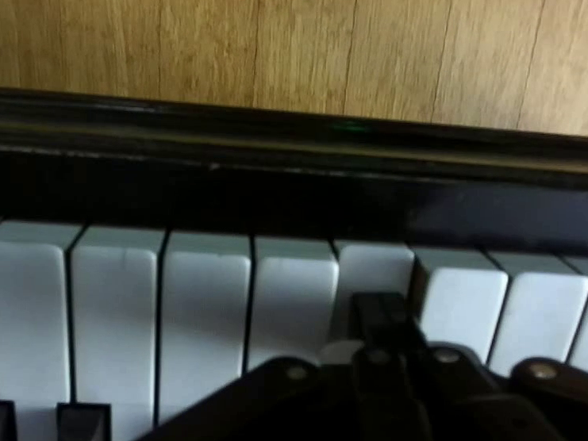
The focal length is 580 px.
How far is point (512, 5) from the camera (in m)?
0.83
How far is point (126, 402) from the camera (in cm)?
16.6
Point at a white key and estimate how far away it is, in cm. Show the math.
Location: (114, 256)
Endpoints: (73, 337), (155, 341)
Apparent size = √((155 − 73)² + (341 − 337)²) = 82 px
True size ≈ 2.2 cm
Depth = focal length × true size / apparent size = 580 × 2.2 / 82 = 15.6 cm
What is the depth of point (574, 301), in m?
0.16
